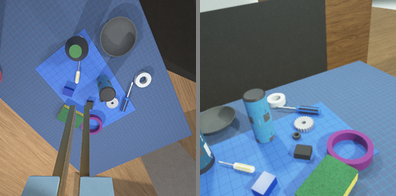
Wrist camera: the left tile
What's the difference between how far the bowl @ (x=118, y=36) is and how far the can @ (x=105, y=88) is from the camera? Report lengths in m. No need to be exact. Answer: Approximately 0.06 metres.
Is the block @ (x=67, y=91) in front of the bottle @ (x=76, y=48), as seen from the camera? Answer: no
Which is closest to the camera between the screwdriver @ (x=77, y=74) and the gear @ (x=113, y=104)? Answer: The screwdriver is closer.
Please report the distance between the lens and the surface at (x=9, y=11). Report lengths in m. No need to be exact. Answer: 0.40 metres, roughly.
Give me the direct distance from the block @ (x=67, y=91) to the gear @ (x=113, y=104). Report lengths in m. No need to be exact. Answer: Best guess: 0.20 metres.
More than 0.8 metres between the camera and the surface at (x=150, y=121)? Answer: no
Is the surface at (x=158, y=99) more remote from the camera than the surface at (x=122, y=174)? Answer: no
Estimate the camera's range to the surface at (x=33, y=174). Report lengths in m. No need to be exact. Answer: The camera is 1.98 metres from the surface at (x=33, y=174).
